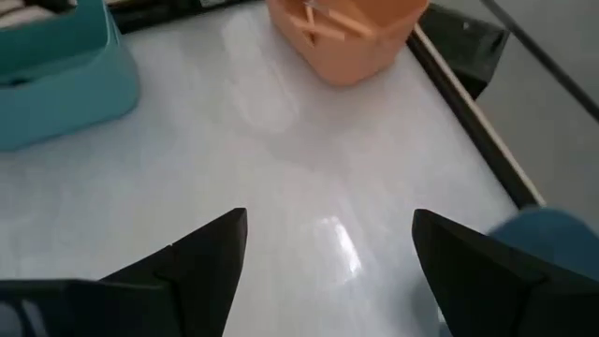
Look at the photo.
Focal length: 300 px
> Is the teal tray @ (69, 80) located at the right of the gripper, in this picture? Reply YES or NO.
NO
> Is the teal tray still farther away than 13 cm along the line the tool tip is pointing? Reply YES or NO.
YES
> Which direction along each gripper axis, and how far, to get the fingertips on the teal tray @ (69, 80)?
left 31.0 cm, up 2.7 cm, forward 30.2 cm
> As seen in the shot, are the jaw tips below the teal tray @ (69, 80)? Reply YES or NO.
YES
